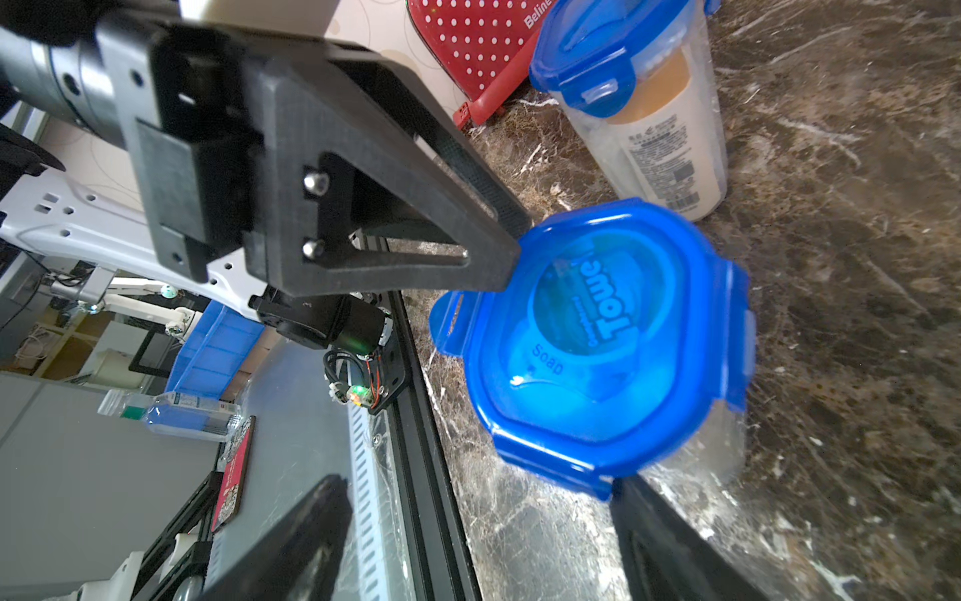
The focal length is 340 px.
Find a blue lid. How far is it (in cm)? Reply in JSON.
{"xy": [602, 353], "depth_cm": 9.8}
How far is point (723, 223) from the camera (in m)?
0.23
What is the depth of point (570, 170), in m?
0.35
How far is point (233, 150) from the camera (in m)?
0.10
